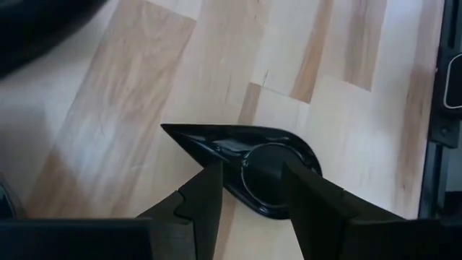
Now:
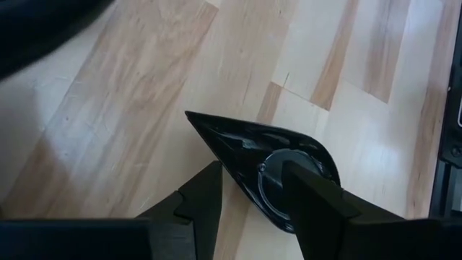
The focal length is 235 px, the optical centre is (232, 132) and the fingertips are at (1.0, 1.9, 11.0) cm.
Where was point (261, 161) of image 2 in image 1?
[243, 157]
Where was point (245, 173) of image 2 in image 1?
[227, 170]
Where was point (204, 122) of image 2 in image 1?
[182, 131]
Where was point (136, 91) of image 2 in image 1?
[127, 104]
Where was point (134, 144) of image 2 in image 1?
[129, 149]
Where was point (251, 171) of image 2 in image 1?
[233, 168]
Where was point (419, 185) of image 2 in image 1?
[408, 169]
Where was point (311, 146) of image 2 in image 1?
[291, 139]
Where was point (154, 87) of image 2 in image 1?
[143, 99]
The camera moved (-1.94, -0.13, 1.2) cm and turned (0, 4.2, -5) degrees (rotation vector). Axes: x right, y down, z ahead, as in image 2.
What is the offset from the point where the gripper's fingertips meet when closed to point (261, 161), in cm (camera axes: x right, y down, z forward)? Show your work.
Same point in image 1: (243, 157)
Lens distortion: small
Without the rotation = (243, 157) rotated by (0, -4.2, 5) degrees = (224, 157)
Shift in x = 224 - 261 = -37 px
Pixels from centre = 224 - 232 = -8 px
Depth = (focal length × move right - pixels from centre × move ahead) / shift = (235 × (-1.94) - (-8) × 1.2) / (-37) = (-455.9 - (-9.6)) / (-37) = -446.3 / (-37) = 12.1 cm
Right of the camera = (x - centre x) × depth / focal length = (261 - 232) × 12.1 / 235 = 1.5 cm
Down from the camera = (y - centre y) × depth / focal length = (161 - 132) × 12.1 / 235 = 1.5 cm
From the fingertips = (right, down, depth) - fingertips = (1.5, 1.5, 12.1) - (1.0, 1.9, 11.0) = (0.5, -0.4, 1.1) cm
Is that point where the fingertips would close? maybe
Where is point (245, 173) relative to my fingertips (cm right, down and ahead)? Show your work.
Same point in image 1: (227, 170)
Lens distortion: small
Without the rotation = (227, 170) rotated by (0, -4.2, 5) degrees = (206, 169)
Shift in x = 206 - 245 = -39 px
Pixels from centre = 206 - 232 = -26 px
Depth = (focal length × move right - pixels from centre × move ahead) / shift = (235 × (-1.94) - (-26) × 1.2) / (-39) = (-455.9 - (-31.2)) / (-39) = -424.7 / (-39) = 10.9 cm
Right of the camera = (x - centre x) × depth / focal length = (245 - 232) × 10.9 / 235 = 0.6 cm
Down from the camera = (y - centre y) × depth / focal length = (173 - 132) × 10.9 / 235 = 1.9 cm
From the fingertips = (right, down, depth) - fingertips = (0.6, 1.9, 10.9) - (1.0, 1.9, 11.0) = (-0.4, 0.0, -0.1) cm
Is that point where the fingertips would close? yes
